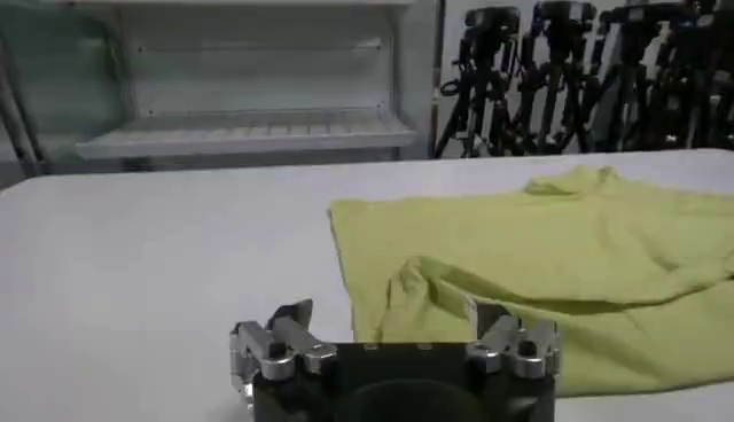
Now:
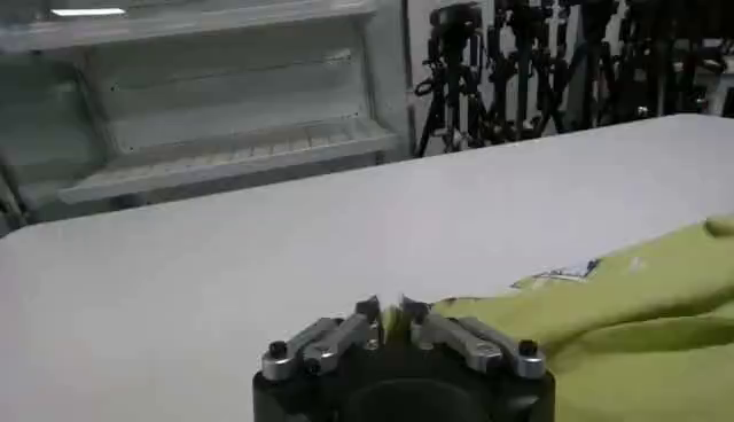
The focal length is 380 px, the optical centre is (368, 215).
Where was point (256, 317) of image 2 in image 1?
[252, 299]
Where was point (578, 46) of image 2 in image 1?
[613, 65]
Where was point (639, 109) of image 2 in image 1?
[667, 138]
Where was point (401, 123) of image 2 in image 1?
[423, 121]
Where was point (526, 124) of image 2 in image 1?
[549, 139]
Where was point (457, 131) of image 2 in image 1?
[477, 136]
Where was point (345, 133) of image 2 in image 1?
[365, 124]
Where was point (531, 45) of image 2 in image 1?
[565, 58]
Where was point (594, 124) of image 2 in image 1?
[619, 148]
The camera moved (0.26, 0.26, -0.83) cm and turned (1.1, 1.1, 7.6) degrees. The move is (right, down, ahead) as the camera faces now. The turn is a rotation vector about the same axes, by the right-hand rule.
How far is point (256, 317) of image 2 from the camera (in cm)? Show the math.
In image 1: (252, 299)
Lens distortion: small
Without the rotation = (252, 299) rotated by (-1.1, -1.1, -7.6) degrees = (256, 322)
Parallax in y = 322 - 317 = 5 px, too small to triangulate
Estimated depth ~ 31.2 cm
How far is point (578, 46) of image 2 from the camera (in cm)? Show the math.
In image 1: (613, 65)
Lens distortion: small
Without the rotation = (613, 65) rotated by (-1.1, -1.1, -7.6) degrees = (580, 45)
Parallax in x = 580 - 578 = 2 px, too small to triangulate
Estimated depth ~ 133.5 cm
